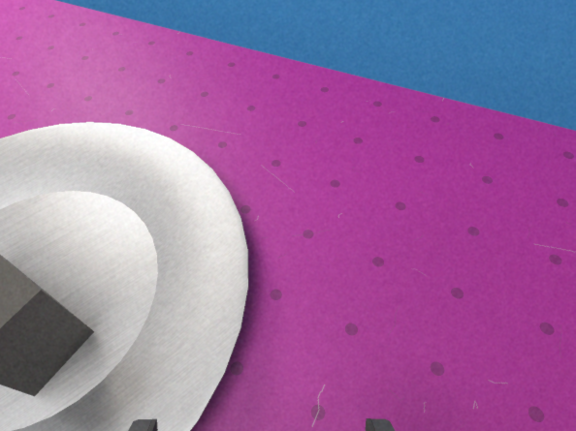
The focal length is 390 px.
Prompt: Give the two-axis move, ignoring depth, that centers the gripper on the block.
Response: Adjust 102 mm to the left and 21 mm up.

Prompt: Give the two-axis move, ignoring depth, that centers the gripper on the plate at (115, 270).
Response: Adjust 86 mm to the left and 15 mm up.

Prompt: Give the two-axis move, ignoring depth, that centers the gripper on the point at (367, 224).
Response: Adjust 65 mm to the right and 38 mm up.

Prompt: The point at (309, 323) — left of the gripper or not?
Response: no

Prompt: Where is the point at (180, 353) left-right relative to the gripper fingers, and how far?
Response: Best guess: 40 mm to the left.

Prompt: how far forward must the claw go to be level with the block
Response: I'd say 32 mm.

